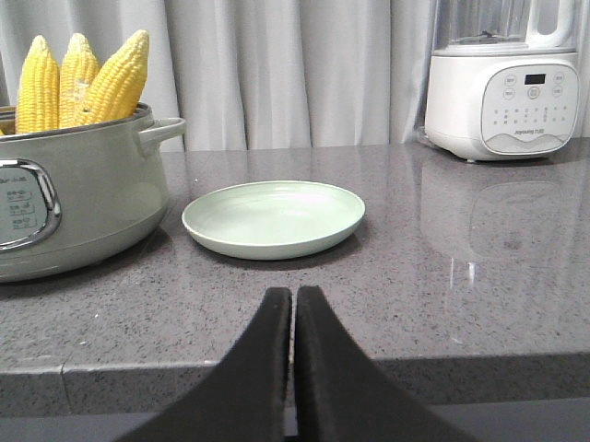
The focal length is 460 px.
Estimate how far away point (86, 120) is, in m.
0.432
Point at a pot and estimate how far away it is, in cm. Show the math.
Position in the image: (85, 191)
Edge pixels: (75, 128), (106, 257)
Size in pixels = √((106 − 75)² + (257 − 128)²) = 133 px
True size ≈ 11.9 cm
Depth = focal length × true size ÷ size in pixels = 460 × 11.9 ÷ 133 = 41.2 cm
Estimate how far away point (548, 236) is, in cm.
47.3
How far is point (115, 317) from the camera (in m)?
0.360
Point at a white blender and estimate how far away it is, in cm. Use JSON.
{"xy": [504, 83], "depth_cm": 66.2}
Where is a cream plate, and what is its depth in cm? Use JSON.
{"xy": [265, 220], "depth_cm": 51.7}
